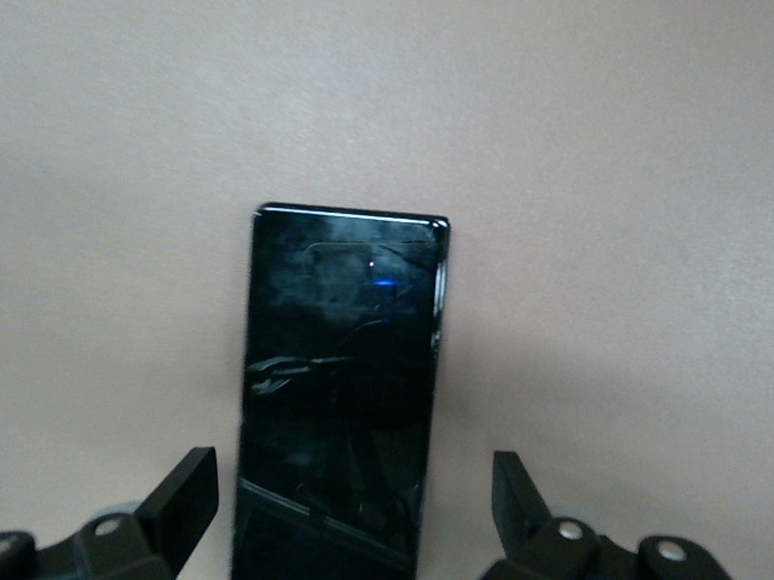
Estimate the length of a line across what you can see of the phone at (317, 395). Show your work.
Actual size: about 7.0 cm
Edge pixels: (243, 390), (433, 404)
Size in the image = sqrt((433 - 243)^2 + (404 - 390)^2) = 191 px
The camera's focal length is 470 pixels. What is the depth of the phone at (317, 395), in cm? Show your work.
Depth = focal length * actual size / size in the image = 470 * 7.0 / 191 = 17.2 cm
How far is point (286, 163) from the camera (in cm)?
17.6
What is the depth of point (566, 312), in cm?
18.2
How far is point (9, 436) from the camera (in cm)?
18.6
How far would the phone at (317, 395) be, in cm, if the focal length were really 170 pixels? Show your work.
Depth = focal length * actual size / size in the image = 170 * 7.0 / 191 = 6.2 cm
